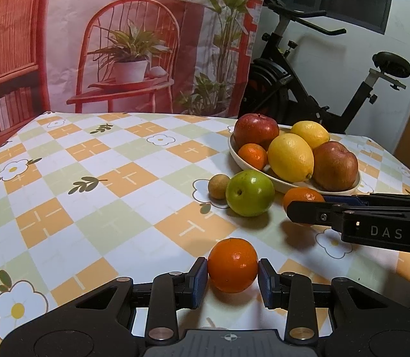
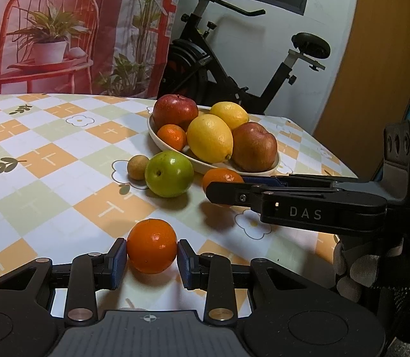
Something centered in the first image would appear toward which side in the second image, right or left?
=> left
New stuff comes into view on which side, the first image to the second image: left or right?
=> right
